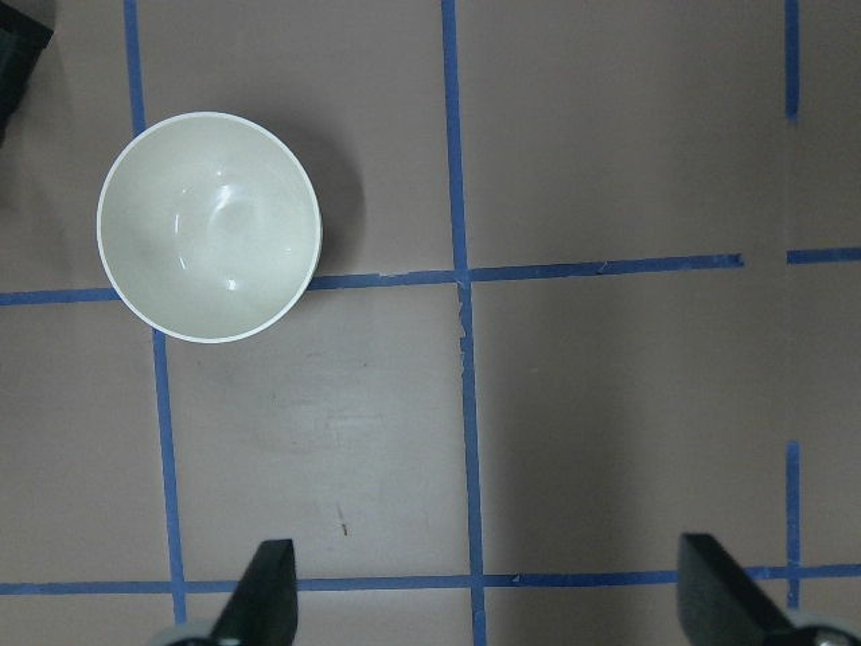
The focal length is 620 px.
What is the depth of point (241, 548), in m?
0.497
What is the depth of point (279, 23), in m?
0.460
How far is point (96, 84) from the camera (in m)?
0.471
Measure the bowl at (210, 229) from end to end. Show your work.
Real size ≈ 14.9 cm
Edges: (156, 124), (259, 330)
Apparent size = √((259 - 156)² + (330 - 124)²) = 230 px
